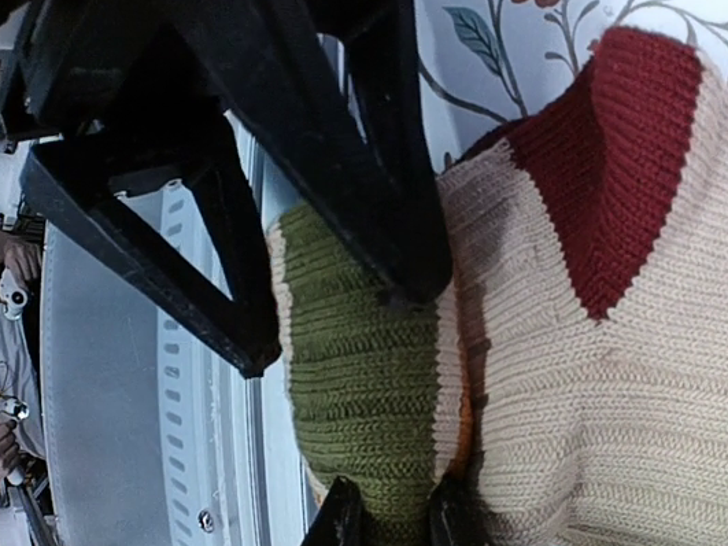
Query: what depth is the surface at x=30, y=309 at
Roughly is fine. Don't use digits.
Result: seven hundred fifty-six millimetres
Query: What's the depth of the surface at x=261, y=483 in this frame? Roughly is fine. Don't use digits.
Result: one hundred fifty-four millimetres
Query: Please report the distance between the lens and the surface at x=429, y=394. Roughly is fine. Don't use digits.
Result: eighty-two millimetres
Query: I'm trying to figure out if the surface at x=646, y=76 or the surface at x=113, y=98 is closer to the camera. Which?
Result: the surface at x=646, y=76
Query: farther from camera: the surface at x=710, y=275 than the surface at x=509, y=44?
Result: no
Query: From the surface at x=113, y=98, how far is the surface at x=30, y=309? Roughly is fine. Don't use digits.
Result: nine hundred millimetres
